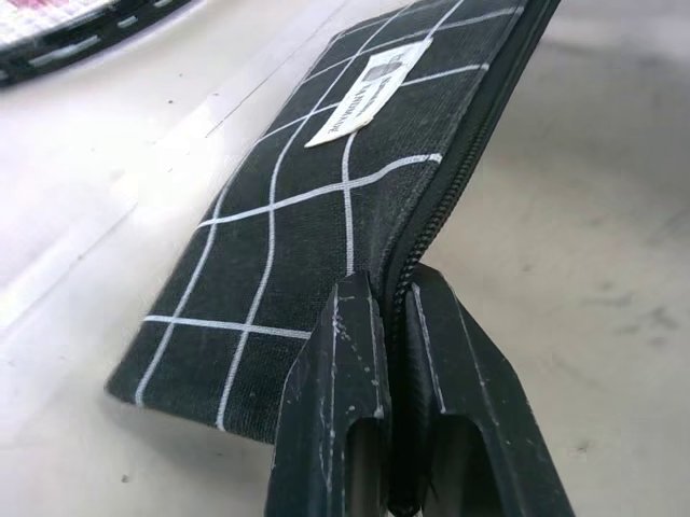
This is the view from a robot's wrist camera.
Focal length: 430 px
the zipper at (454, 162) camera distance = 9.0 centimetres
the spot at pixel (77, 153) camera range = 21.4 centimetres
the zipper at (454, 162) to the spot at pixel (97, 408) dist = 13.8 centimetres
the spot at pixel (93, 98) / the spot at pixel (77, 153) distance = 4.5 centimetres
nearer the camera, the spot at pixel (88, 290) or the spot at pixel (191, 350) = the spot at pixel (191, 350)
